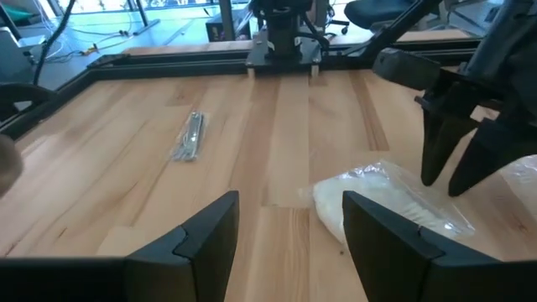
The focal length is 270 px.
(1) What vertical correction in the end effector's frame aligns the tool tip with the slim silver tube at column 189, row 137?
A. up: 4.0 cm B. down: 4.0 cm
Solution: B. down: 4.0 cm
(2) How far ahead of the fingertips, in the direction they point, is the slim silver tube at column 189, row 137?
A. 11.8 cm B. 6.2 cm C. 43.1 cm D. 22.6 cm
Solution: D. 22.6 cm
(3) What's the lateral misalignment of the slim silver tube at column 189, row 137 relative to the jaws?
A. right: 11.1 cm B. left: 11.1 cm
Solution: B. left: 11.1 cm
